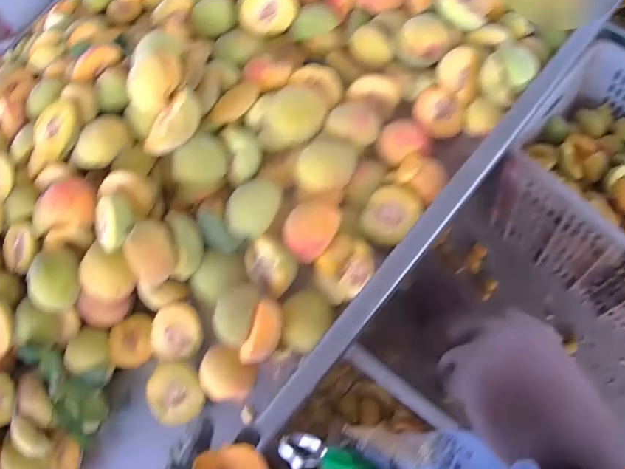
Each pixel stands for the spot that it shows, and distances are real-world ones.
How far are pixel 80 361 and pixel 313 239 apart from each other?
304 mm

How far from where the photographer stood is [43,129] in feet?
1.507

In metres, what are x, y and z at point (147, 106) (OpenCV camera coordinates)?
(-0.179, -0.142, 0.455)

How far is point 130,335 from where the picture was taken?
18.76 inches

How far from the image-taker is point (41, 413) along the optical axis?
439 mm

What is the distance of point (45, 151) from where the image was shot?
1.532ft

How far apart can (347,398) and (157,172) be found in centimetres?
39.3

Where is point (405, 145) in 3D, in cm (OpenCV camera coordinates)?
(9.9, -9.8, 48.1)

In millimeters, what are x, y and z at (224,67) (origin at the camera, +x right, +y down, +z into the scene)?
(-106, -198, 503)

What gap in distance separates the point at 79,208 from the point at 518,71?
0.505 meters

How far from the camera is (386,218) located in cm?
46.1

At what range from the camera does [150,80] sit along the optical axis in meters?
0.439

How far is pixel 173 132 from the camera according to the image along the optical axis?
436 mm

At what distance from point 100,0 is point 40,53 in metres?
0.156

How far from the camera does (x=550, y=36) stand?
19.97 inches

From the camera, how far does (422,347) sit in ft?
2.474
